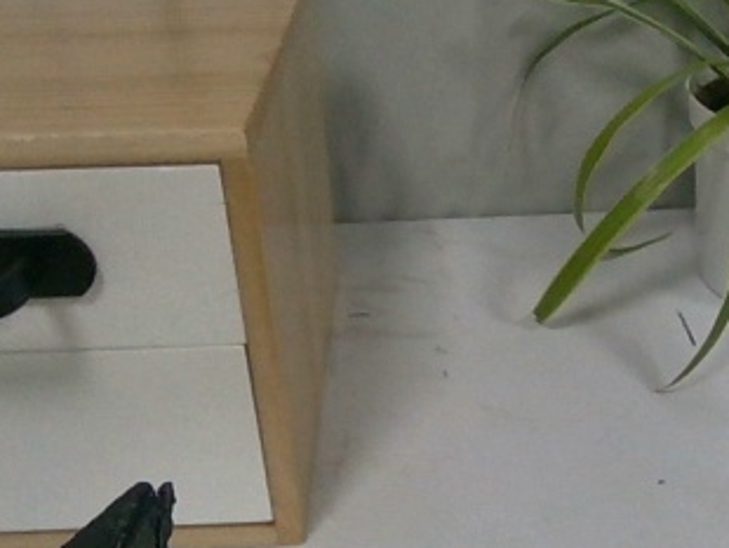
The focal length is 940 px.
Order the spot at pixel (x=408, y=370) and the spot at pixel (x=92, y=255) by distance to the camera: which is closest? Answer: Looks like the spot at pixel (x=92, y=255).
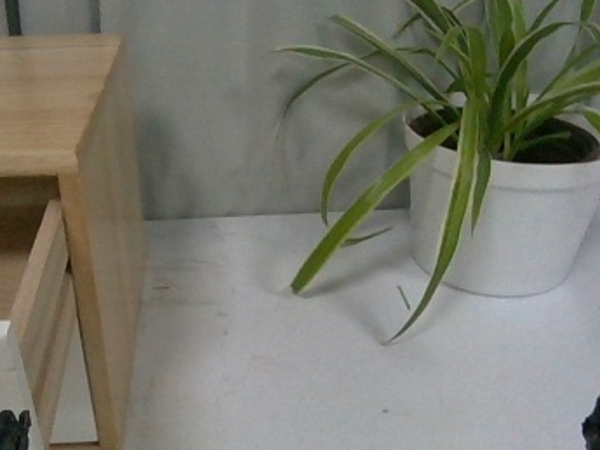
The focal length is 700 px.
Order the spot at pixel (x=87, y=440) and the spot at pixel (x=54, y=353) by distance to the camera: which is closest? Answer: Looks like the spot at pixel (x=54, y=353).
